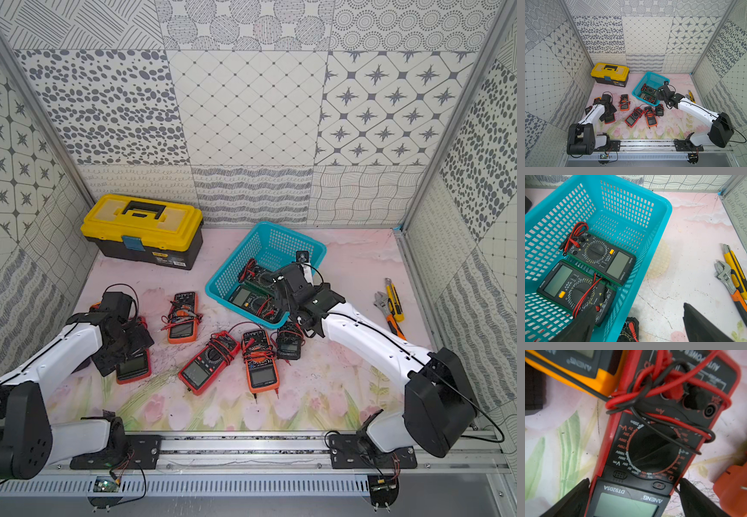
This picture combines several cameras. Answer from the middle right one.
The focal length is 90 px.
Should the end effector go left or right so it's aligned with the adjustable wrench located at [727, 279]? right
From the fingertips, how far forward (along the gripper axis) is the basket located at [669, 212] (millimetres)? 176mm
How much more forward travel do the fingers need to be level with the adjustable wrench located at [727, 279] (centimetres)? 15.5cm
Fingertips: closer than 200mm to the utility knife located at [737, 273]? no
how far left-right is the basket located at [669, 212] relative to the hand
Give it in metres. right 0.070m
